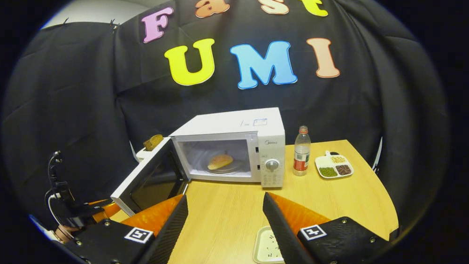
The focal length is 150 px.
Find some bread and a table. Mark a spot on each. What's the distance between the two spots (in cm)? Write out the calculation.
Bread: pixel (220, 161), depth ≈ 64.8 cm
Table: pixel (222, 215), depth ≈ 41.2 cm
Offset in the image plane ≈ 15.9 cm
Depth offset = 64.8 − 41.2 = 23.6 cm
Distance = √(offset in the image plane² + depth offset²) = √(15.9² + 23.6²) = 28.5 cm
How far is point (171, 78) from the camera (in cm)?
83.6
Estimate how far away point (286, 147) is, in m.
0.742
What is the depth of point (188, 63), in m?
0.779
